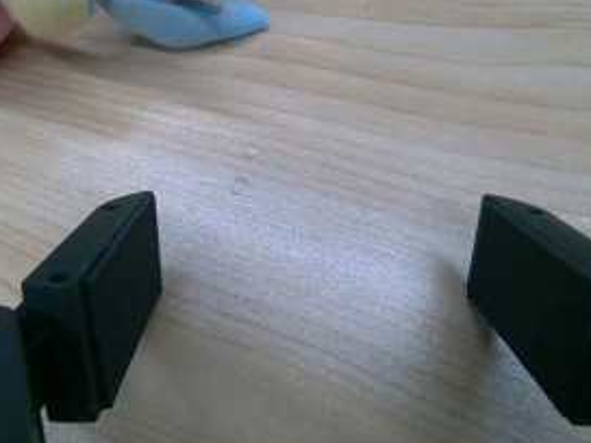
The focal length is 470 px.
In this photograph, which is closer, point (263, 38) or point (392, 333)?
point (392, 333)

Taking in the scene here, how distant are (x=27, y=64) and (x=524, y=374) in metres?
0.146

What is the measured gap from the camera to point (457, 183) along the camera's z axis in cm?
11.6

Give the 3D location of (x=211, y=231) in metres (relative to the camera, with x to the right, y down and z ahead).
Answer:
(-0.019, 0.002, 0.108)

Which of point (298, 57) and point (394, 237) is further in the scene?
point (298, 57)

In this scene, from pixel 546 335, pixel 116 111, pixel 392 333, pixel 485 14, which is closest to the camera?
pixel 546 335

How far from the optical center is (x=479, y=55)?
137mm

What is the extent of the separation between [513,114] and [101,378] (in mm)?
118

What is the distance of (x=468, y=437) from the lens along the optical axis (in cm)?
9.1

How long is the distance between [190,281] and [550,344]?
2.69 inches

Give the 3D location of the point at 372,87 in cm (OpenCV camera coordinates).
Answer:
(2.1, -3.7, 12.9)

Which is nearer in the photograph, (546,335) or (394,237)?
(546,335)

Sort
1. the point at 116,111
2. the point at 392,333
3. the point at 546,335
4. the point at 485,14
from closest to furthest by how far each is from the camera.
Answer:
the point at 546,335, the point at 392,333, the point at 116,111, the point at 485,14

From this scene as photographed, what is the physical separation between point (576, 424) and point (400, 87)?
0.089m

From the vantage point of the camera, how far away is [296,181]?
0.115m

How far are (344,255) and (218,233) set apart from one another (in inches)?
1.14

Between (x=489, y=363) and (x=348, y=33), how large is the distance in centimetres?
9.7

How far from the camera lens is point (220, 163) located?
0.380 feet

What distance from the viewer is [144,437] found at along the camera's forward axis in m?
0.088

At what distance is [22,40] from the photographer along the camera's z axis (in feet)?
0.433

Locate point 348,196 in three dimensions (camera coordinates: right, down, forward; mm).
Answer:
(13, -6, 113)

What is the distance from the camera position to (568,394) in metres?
0.071

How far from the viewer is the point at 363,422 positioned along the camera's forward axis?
91mm
